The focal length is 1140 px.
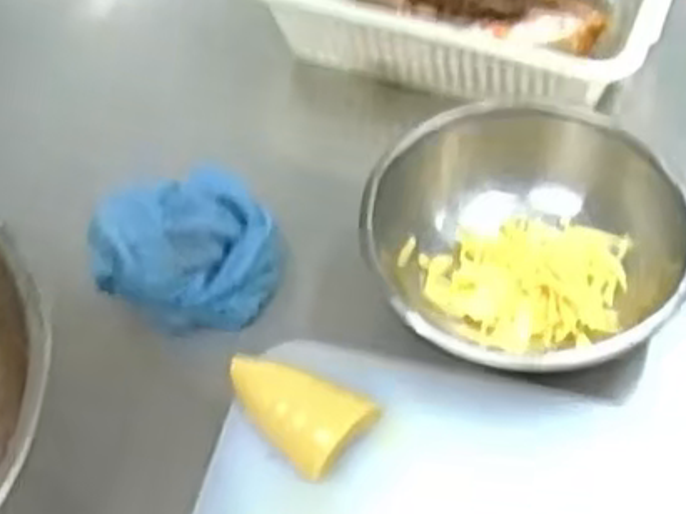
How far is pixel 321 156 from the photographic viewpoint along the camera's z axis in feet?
3.04

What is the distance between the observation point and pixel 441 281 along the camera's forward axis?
77.0cm

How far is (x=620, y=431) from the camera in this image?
2.431ft

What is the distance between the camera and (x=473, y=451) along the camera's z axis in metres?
0.72

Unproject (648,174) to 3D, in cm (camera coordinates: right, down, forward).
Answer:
(19.8, -5.4, 72.7)

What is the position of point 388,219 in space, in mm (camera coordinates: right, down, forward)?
(31, -25, 768)

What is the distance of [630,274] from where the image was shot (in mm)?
754

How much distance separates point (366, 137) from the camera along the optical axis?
92.0 cm

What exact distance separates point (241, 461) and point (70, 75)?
1.99 m

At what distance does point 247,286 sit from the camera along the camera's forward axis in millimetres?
772

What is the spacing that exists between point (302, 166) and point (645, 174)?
30.7 centimetres

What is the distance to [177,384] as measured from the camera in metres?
0.77

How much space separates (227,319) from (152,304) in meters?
0.05

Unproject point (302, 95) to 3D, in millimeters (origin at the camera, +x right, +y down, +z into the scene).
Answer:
(-31, -130, 928)

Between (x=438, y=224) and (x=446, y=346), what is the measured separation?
8.8 cm

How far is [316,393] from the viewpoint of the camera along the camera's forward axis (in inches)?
26.99
